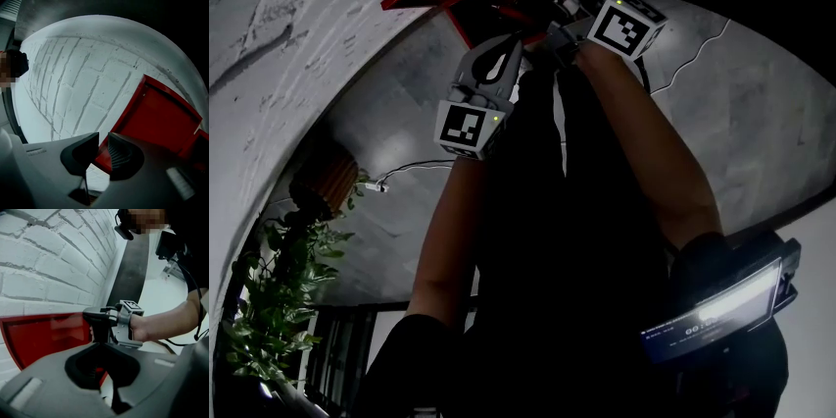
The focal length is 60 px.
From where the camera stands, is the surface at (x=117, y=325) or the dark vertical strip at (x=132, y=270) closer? the surface at (x=117, y=325)
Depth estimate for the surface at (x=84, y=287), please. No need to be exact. 10 inches
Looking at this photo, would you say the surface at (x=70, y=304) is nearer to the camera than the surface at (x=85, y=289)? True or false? true
